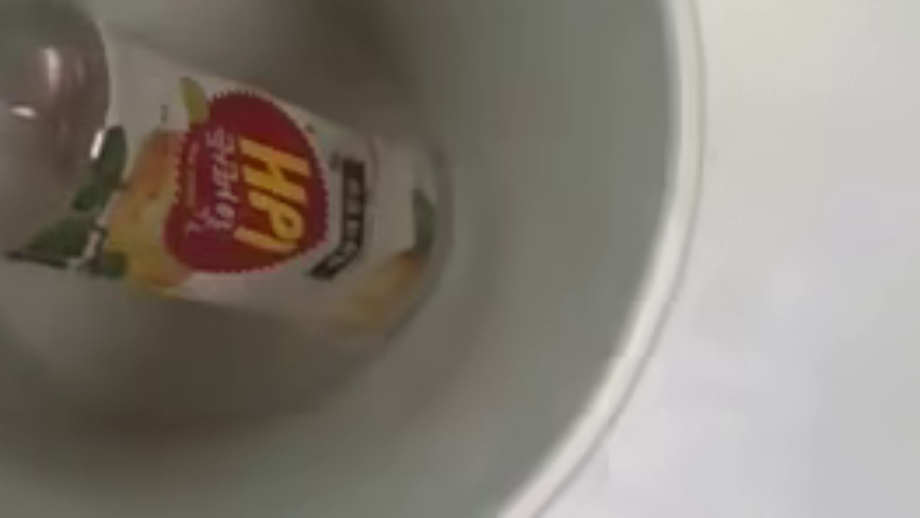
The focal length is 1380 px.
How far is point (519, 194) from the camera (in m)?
0.35
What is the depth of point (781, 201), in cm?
47.7
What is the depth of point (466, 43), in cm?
36.7
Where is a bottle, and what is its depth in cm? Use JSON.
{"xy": [40, 131], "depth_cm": 31.4}
